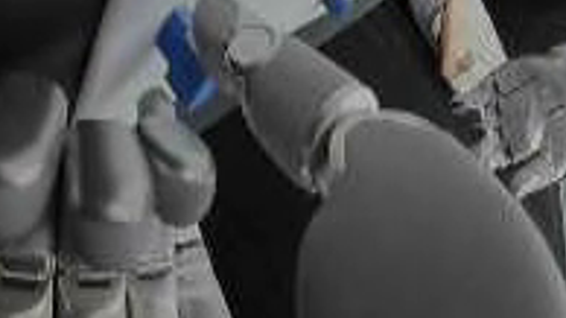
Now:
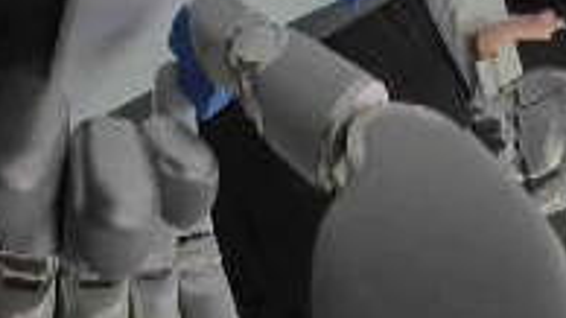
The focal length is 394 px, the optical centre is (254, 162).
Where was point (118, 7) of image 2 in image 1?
[141, 34]
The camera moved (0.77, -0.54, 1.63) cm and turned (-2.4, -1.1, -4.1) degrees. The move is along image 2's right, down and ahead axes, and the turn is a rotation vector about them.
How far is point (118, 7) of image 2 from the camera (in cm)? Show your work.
In image 1: (141, 34)
Lens distortion: too large to triangulate
Depth by eye ~ 10.9 cm
